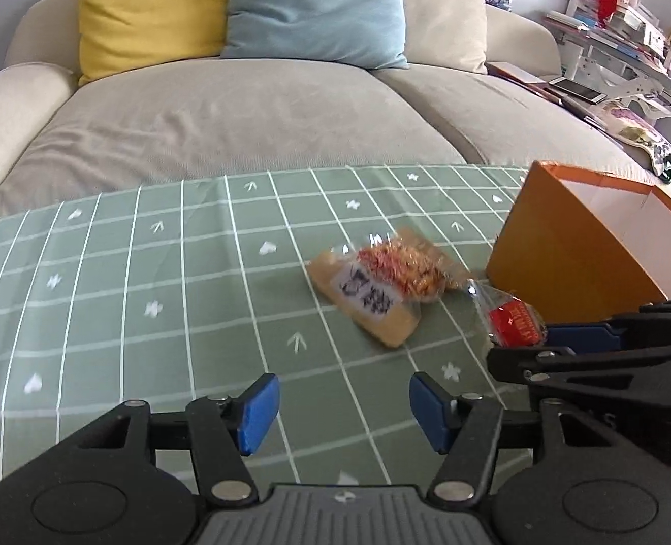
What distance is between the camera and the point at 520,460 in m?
0.195

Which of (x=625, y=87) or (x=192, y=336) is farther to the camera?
(x=625, y=87)

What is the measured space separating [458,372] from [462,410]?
0.516 feet

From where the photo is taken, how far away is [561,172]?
259 mm

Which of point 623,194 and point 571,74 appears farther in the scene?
point 571,74

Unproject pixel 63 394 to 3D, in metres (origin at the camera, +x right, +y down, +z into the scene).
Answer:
(-0.177, 0.076, 0.189)

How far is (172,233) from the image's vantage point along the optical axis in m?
0.313

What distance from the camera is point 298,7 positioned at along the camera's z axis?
711mm

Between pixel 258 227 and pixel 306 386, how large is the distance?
6.34 inches

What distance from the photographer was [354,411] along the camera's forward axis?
0.215 meters

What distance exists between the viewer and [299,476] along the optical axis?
0.597 ft

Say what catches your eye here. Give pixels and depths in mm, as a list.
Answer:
- green grid tablecloth (89, 307): 242 mm

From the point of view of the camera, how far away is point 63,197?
1.183ft

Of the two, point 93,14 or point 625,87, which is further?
point 625,87

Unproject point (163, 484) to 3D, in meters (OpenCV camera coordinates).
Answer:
(-0.032, 0.038, 0.056)

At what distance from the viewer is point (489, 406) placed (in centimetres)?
9.0

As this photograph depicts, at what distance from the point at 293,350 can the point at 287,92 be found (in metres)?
0.492

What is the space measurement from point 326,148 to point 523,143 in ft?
1.304
